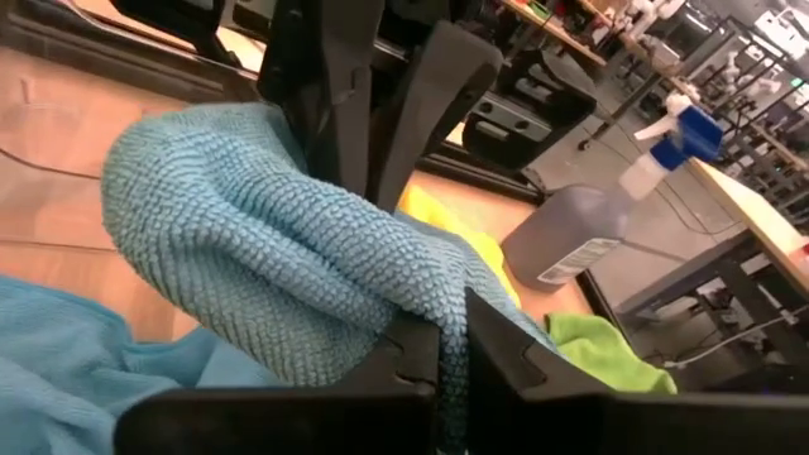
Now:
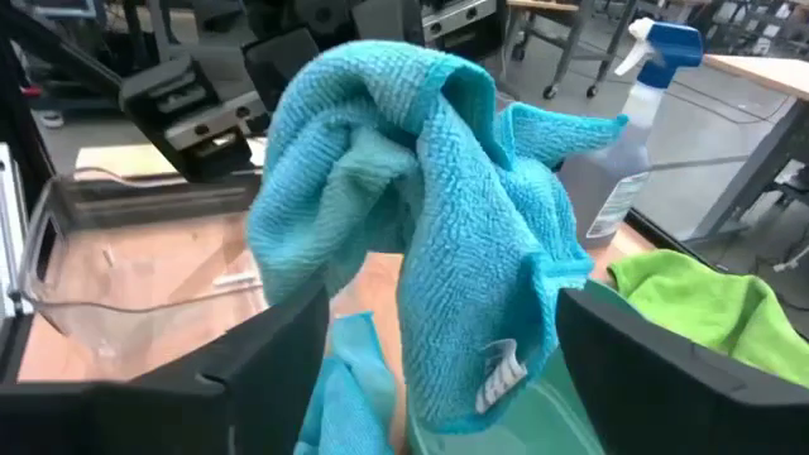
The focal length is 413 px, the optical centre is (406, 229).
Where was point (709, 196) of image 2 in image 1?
[640, 281]
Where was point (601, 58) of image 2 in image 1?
[603, 119]
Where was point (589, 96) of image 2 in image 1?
[579, 149]
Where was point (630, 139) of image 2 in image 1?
[617, 204]
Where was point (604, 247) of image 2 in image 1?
[548, 293]
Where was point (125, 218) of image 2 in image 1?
[67, 56]
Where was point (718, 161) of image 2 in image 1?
[660, 253]
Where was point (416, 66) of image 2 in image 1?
moved
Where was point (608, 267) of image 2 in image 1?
[546, 314]
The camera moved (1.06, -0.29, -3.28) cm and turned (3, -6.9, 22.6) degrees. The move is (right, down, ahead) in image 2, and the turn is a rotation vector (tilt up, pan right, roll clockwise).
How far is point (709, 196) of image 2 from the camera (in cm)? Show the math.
In image 1: (640, 281)
Lens distortion: small
With the camera's turn undone = (640, 281) rotated by (-3, 6.9, -22.6) degrees = (717, 195)
Parallax in x = 717 - 709 = 8 px, too small to triangulate
Depth ≈ 244.2 cm
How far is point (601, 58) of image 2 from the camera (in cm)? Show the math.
In image 1: (603, 119)
Lens distortion: small
With the camera's turn undone = (603, 119) rotated by (-3, 6.9, -22.6) degrees = (605, 56)
Parallax in x = 605 - 601 = 4 px, too small to triangulate
Depth ≈ 341.6 cm
